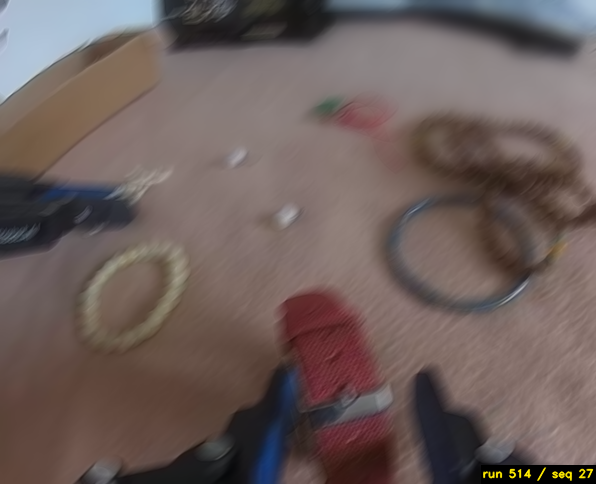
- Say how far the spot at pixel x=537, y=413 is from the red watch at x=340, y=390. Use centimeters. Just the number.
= 8.6
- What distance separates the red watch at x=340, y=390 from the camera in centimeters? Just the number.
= 8.5
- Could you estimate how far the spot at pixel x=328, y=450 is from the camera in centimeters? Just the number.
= 8.2
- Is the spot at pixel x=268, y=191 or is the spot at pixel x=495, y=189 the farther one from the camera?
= spot at pixel x=268, y=191
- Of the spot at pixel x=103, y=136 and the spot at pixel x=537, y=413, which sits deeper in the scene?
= spot at pixel x=103, y=136
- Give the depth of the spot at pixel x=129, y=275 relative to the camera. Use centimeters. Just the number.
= 19.2
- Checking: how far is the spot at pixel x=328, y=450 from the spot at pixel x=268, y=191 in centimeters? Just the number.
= 15.9
